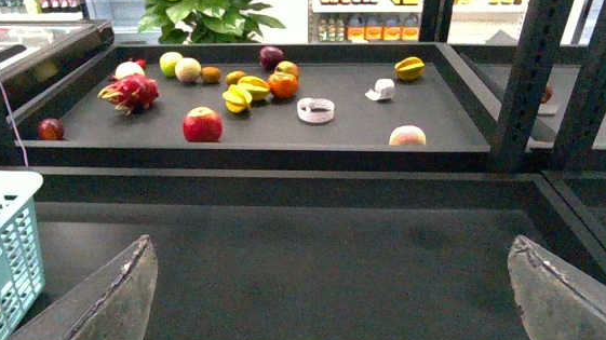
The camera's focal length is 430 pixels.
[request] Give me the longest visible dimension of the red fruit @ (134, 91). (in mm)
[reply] 136
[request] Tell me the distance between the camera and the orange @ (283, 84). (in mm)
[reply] 1229
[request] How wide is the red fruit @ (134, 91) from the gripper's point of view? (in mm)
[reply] 91
